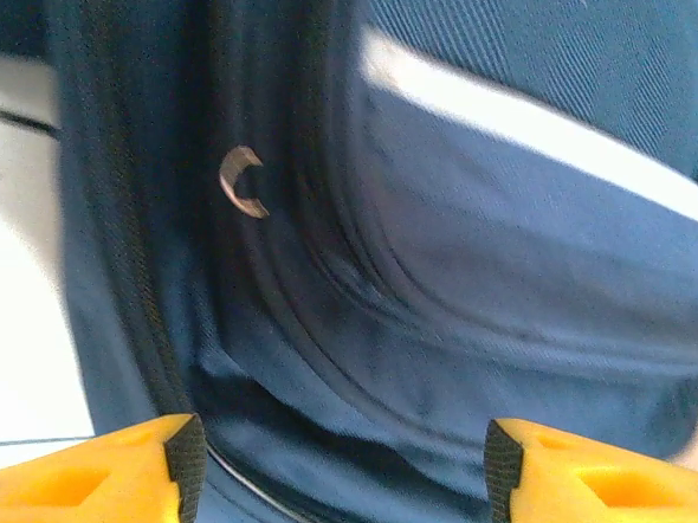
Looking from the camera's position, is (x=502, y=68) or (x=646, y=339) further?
(x=646, y=339)

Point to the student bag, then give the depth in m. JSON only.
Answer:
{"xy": [517, 279], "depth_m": 0.125}

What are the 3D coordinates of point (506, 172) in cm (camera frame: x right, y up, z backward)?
(3.9, 2.2, -11.8)

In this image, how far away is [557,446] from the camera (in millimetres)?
78

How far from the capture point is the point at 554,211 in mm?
127

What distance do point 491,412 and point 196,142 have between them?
110 millimetres

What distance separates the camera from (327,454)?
0.140 metres

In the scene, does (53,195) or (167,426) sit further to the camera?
(53,195)

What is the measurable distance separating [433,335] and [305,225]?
0.044 meters

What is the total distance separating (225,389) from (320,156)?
0.071m

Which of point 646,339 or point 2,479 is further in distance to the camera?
point 646,339

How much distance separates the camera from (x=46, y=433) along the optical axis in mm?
148

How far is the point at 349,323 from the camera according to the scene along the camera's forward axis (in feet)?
0.394

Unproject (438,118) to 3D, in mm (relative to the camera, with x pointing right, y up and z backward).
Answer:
(20, 33, -108)

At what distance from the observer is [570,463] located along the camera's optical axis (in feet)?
0.236

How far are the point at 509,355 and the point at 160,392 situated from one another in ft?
0.311

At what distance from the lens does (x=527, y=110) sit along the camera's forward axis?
12.1 cm

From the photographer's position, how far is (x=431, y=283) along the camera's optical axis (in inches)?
4.52
